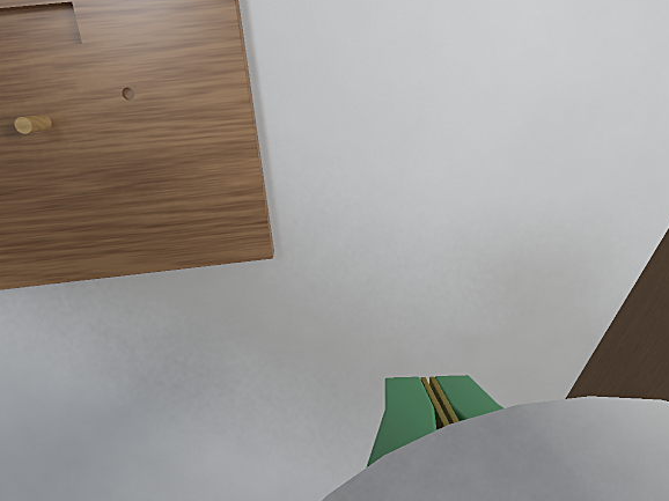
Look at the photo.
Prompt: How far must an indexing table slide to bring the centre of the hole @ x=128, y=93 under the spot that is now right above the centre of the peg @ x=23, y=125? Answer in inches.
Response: 1.7

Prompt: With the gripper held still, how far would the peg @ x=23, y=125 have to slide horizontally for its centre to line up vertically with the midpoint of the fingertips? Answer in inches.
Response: 6.6

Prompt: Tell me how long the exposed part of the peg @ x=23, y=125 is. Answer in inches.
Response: 0.7

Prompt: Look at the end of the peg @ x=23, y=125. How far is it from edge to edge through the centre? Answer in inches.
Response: 0.3

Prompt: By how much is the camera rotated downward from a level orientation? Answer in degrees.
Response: 70

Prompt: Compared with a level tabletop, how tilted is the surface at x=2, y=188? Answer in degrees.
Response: 0

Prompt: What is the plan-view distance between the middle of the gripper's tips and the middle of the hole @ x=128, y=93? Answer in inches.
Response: 5.5

